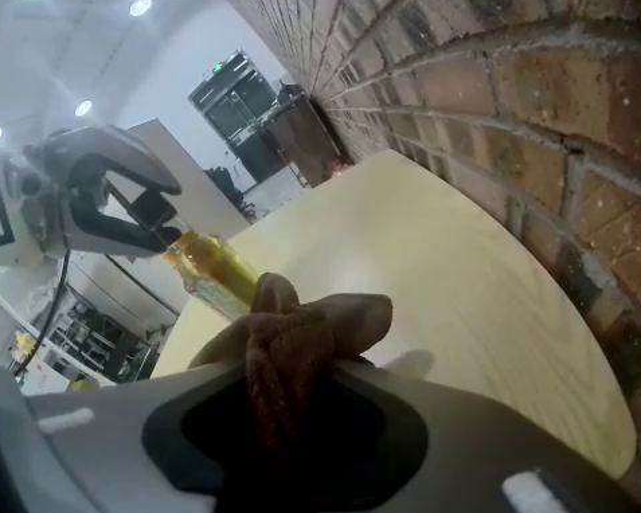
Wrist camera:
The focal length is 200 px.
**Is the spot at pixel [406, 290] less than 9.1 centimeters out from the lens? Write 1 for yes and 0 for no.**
0

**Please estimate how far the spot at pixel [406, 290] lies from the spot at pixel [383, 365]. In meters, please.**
I get 0.076 meters.

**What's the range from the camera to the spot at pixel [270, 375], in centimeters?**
7.4 centimeters from the camera.

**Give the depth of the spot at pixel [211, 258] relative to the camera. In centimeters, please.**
Somewhere near 16.2 centimeters.

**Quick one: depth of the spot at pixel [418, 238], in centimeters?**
The depth is 23.4 centimeters.

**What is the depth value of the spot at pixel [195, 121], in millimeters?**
The depth is 3865 millimeters.

